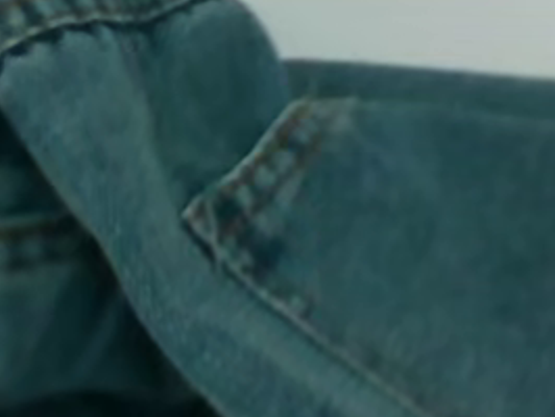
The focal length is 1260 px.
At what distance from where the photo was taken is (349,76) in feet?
1.21

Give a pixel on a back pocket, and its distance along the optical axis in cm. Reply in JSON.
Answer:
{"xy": [522, 301], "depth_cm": 28.7}

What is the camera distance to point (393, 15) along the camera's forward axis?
39.0cm

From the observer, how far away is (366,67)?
14.59 inches

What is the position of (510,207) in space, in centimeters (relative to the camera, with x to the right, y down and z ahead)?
(5.6, 0.0, 31.0)

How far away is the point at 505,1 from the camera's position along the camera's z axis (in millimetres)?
380

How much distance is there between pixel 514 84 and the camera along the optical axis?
347mm

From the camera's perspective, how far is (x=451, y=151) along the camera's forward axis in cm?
32.7

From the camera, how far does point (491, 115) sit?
1.106 ft

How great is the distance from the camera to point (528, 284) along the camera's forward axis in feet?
0.95
